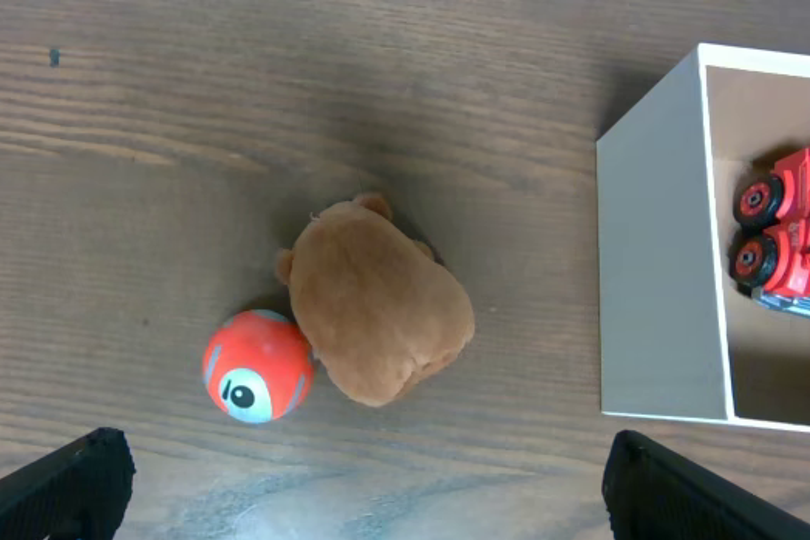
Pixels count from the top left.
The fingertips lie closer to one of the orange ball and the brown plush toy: the brown plush toy.
